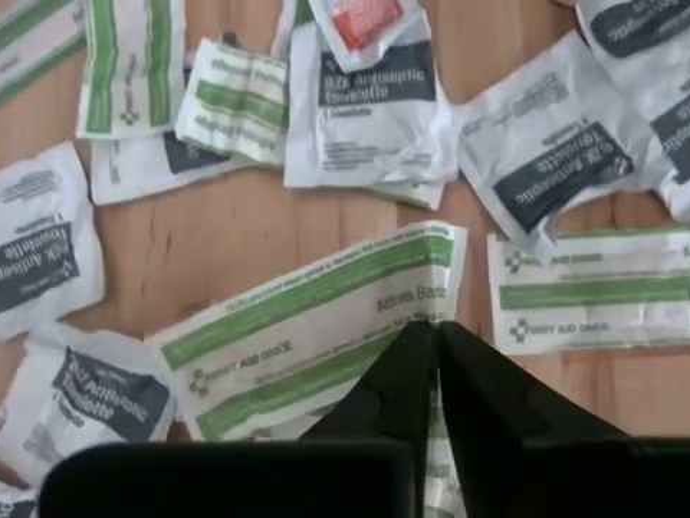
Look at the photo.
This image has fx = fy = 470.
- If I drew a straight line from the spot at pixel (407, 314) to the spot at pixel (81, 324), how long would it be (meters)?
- 0.106 meters
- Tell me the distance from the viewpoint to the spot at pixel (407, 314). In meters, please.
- 0.110 meters
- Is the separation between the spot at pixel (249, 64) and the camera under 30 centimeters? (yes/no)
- yes
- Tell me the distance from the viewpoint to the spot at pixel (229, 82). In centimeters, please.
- 15.2 centimeters
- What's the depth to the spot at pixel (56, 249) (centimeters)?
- 15.8 centimeters
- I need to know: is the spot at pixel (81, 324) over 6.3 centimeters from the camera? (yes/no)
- yes
